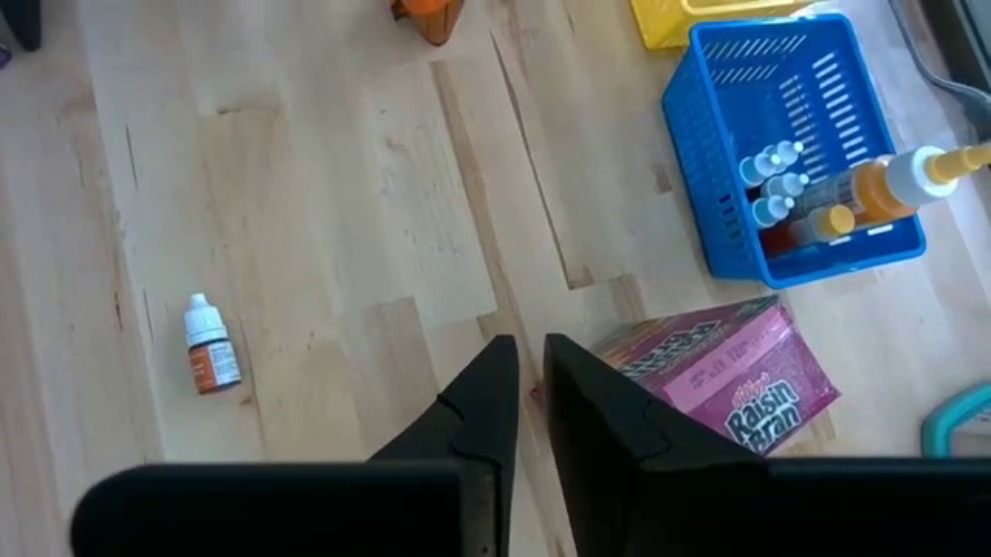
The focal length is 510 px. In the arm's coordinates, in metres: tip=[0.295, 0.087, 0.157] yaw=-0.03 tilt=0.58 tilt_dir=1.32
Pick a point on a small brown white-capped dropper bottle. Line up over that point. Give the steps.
Small brown white-capped dropper bottle: at (211, 348)
Spot straight below the gripper: (467, 372)
Gap right in the image ≈ -0.123 m
Gap up in the image ≈ 0.009 m
Image right, in the arm's axes = (cos(yaw), sin(yaw)) = (cos(-0.03), sin(-0.03)) = (1.000, -0.030)
Image up, in the arm's axes = (-sin(yaw), cos(yaw)) = (0.030, 1.000)
Move = gap right * image right + gap up * image up = -0.123 * (1.000, -0.030) + 0.009 * (0.030, 1.000) = (-0.123, 0.013) m
Goal = tip + move = (0.295, 0.087) + (-0.123, 0.013) = (0.172, 0.100) m
Length of the move = sqrt((-0.123)^2 + 0.013^2) = 0.124 m
Lined up before moving (within 0.02 m)? 0.124 >= 0.02, so no
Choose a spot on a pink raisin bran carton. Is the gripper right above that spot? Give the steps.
Pink raisin bran carton: at (720, 358)
Spot straight below the gripper: (467, 372)
Gap right in the image ≈ 0.074 m
Gap up in the image ≈ 0.004 m
Image right, in the arm's axes = (cos(yaw), sin(yaw)) = (cos(-0.03), sin(-0.03)) = (1.000, -0.030)
Image up, in the arm's axes = (-sin(yaw), cos(yaw)) = (0.030, 1.000)
Move = gap right * image right + gap up * image up = 0.074 * (1.000, -0.030) + 0.004 * (0.030, 1.000) = (0.074, 0.002) m
Goal = tip + move = (0.295, 0.087) + (0.074, 0.002) = (0.369, 0.089) m
Length of the move = sqrt(0.074^2 + 0.002^2) = 0.074 m
Lined up (within 0.02 m)? 0.074 >= 0.02, so no
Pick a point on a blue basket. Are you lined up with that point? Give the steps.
Blue basket: at (768, 85)
Spot straight below the gripper: (467, 372)
Gap right in the image ≈ 0.203 m
Gap up in the image ≈ 0.194 m
Image right, in the arm's axes = (cos(yaw), sin(yaw)) = (cos(-0.03), sin(-0.03)) = (1.000, -0.030)
Image up, in the arm's axes = (-sin(yaw), cos(yaw)) = (0.030, 1.000)
Move = gap right * image right + gap up * image up = 0.203 * (1.000, -0.030) + 0.194 * (0.030, 1.000) = (0.209, 0.188) m
Goal = tip + move = (0.295, 0.087) + (0.209, 0.188) = (0.504, 0.275) m
Length of the move = sqrt(0.209^2 + 0.188^2) = 0.281 m
Lined up (within 0.02 m)? 0.281 >= 0.02, so no
